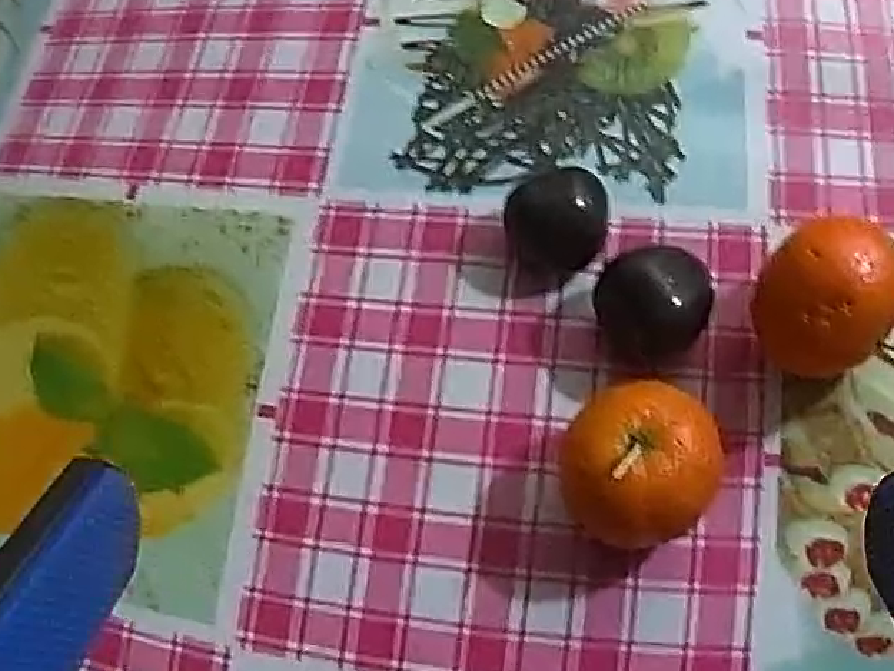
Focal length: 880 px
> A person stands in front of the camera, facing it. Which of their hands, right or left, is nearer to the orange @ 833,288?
left
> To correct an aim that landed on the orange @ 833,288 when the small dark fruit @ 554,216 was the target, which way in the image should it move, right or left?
left
